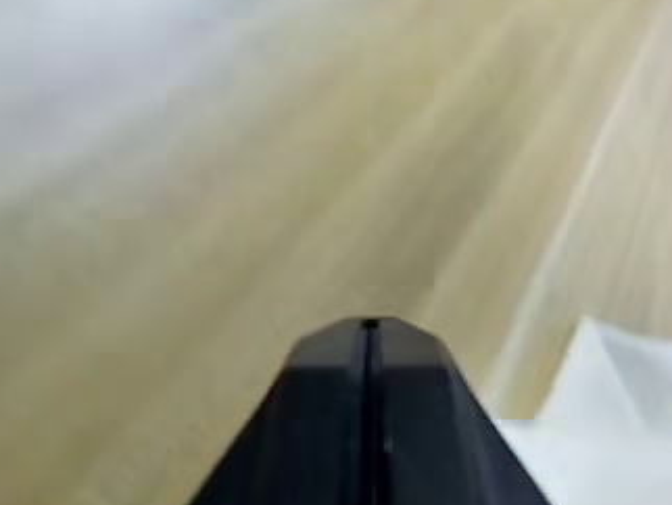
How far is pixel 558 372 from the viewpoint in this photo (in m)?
0.189

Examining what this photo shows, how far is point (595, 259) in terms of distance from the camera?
225 millimetres

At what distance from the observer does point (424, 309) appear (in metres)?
0.163

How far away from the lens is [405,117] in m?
0.184

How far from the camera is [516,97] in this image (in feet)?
0.742

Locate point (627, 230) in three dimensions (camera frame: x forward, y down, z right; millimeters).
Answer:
(246, -8, 111)

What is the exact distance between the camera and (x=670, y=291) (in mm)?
253

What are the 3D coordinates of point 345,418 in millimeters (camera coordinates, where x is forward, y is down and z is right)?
(69, 18, 1)

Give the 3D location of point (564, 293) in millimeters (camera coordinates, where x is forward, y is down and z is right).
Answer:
(206, 13, 73)

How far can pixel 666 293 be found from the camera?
0.250 meters

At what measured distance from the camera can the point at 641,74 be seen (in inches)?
11.76

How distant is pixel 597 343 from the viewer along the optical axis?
20.6 centimetres

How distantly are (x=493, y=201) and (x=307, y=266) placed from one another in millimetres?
79
